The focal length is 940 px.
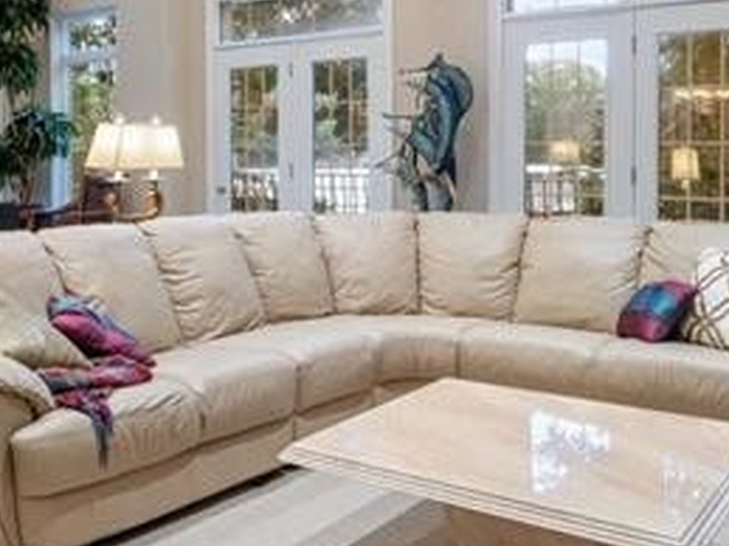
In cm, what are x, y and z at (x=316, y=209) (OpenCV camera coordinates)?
(-40, -51, 739)

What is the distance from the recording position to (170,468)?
307 cm

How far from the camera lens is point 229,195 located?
780 centimetres

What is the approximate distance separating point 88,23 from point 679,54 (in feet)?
16.7

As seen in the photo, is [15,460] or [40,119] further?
[40,119]

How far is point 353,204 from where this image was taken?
730 centimetres

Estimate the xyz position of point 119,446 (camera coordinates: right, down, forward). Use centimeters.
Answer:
(-75, 53, 283)

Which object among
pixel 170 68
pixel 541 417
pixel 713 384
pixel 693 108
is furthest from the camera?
pixel 170 68

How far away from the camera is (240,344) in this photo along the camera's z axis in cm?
377

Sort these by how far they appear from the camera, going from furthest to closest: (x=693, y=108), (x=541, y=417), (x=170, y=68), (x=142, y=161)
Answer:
(x=170, y=68) → (x=693, y=108) → (x=142, y=161) → (x=541, y=417)

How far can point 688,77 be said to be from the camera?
237 inches

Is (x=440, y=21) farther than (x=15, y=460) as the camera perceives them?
Yes

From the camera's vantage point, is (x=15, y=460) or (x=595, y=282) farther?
(x=595, y=282)

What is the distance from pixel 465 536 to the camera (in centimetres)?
277

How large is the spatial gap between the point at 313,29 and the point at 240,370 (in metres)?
4.53

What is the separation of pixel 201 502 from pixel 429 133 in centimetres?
369

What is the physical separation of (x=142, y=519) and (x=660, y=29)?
14.9 ft

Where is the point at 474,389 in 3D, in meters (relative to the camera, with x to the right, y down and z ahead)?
(0.35, 0.39, 3.38)

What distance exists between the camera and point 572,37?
20.6 ft

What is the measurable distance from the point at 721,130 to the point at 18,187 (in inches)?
218

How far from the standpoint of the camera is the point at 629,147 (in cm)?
620

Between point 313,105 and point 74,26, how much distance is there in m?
2.79

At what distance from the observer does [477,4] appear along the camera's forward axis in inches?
257
